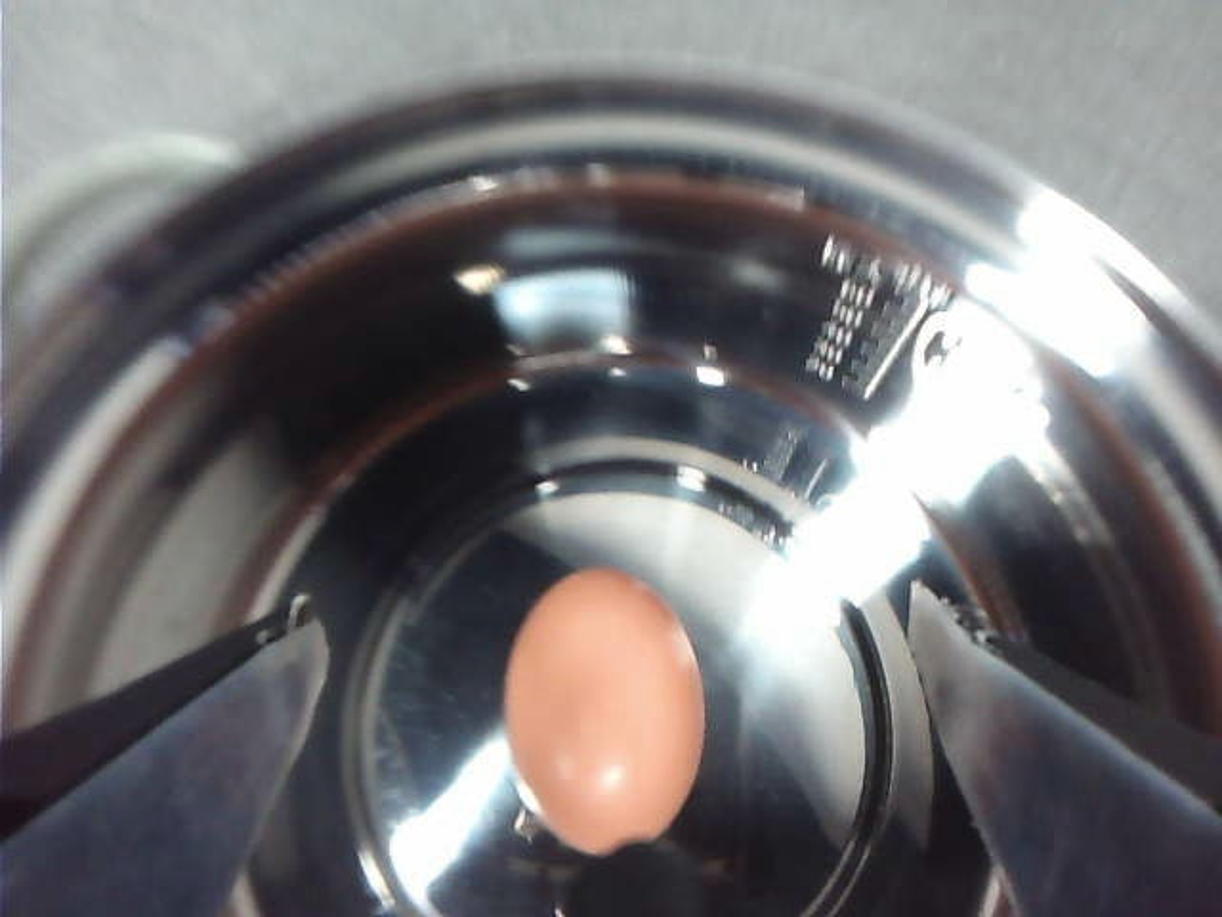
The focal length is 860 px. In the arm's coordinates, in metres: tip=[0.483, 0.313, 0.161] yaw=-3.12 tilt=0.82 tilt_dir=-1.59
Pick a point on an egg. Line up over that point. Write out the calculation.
Egg: at (606, 709)
Where the gripper would land: (613, 675)
Gap right in the picture ≈ -0.001 m
Gap up in the picture ≈ -0.006 m
Picture right, in the arm's axes = (cos(yaw), sin(yaw)) = (cos(-3.12), sin(-3.12)) = (-1.000, -0.022)
Picture up, in the arm's axes = (-sin(yaw), cos(yaw)) = (0.022, -1.000)
Move = gap right · picture right + gap up · picture up = -0.001 · (-1.000, -0.022) + (-0.006) · (0.022, -1.000) = (0.001, 0.006) m
Goal = tip + move = (0.483, 0.313) + (0.001, 0.006) = (0.484, 0.319) m
Distance to move = √(0.001² + 0.006²) = 0.006 m
Lined up before moving (within 0.02 m)? 0.006 < 0.02, so yes
